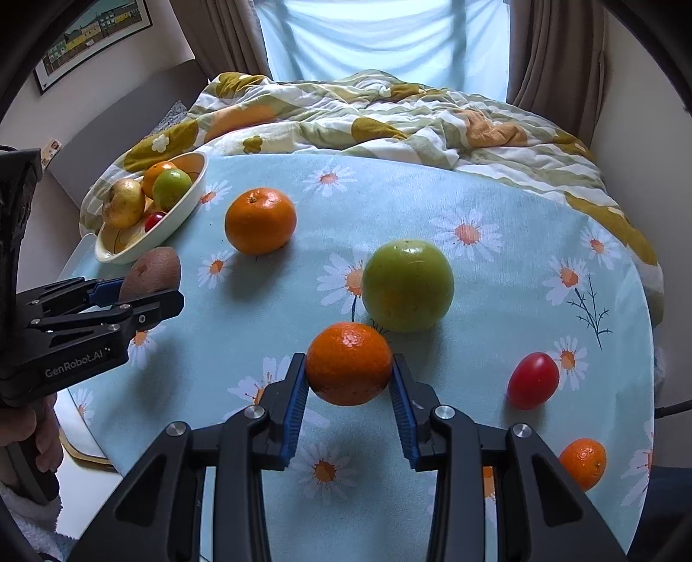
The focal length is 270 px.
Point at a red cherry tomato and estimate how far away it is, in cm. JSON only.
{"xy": [534, 379], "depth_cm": 11.3}
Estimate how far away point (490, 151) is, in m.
0.568
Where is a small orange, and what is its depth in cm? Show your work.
Pixel: (349, 358)
Opposite edges: (305, 363), (391, 363)
Apparent span = 391 − 305 = 86 px
Real span ≈ 3.5 cm
Distance = focal length × real span ÷ apparent span = 270 × 3.5 ÷ 86 = 11.0 cm
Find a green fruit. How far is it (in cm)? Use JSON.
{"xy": [407, 285], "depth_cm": 13.1}
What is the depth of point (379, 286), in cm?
13.8
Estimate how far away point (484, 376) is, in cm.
14.1
